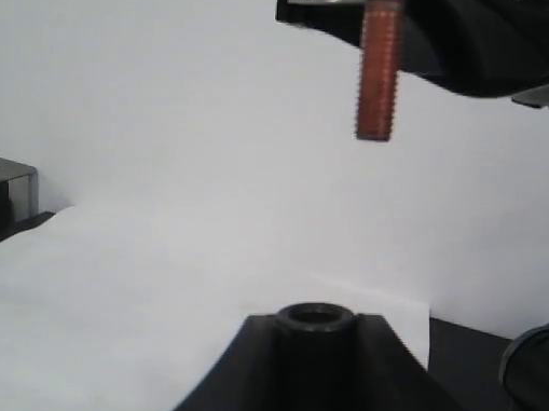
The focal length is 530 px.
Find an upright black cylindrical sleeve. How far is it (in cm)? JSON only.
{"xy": [312, 407], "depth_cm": 10.5}
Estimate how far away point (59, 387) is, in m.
0.487
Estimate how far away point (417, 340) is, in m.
0.667
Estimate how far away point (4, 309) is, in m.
0.582
